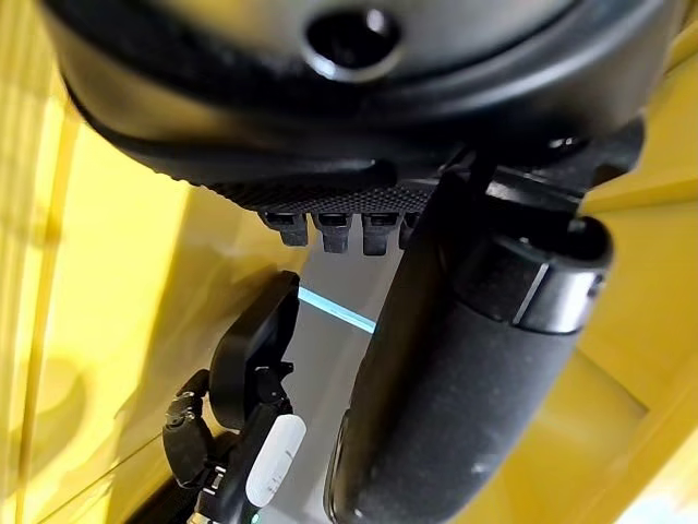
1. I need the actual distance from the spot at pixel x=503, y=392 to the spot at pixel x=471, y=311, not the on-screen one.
The straight-line distance between the spot at pixel x=503, y=392 and the spot at pixel x=471, y=311 is 0.020 metres.
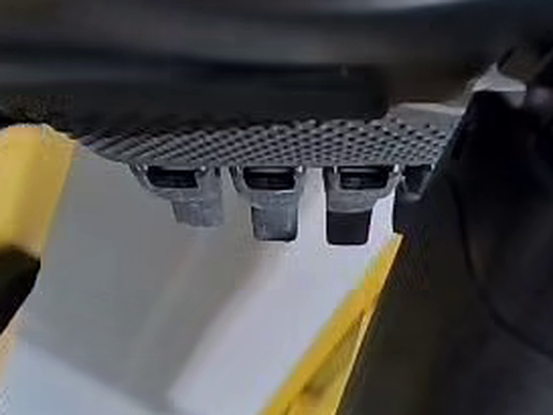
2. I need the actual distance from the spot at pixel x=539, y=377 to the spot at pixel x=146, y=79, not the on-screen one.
The straight-line distance between the spot at pixel x=539, y=377 and the spot at pixel x=146, y=79 is 0.052 metres.
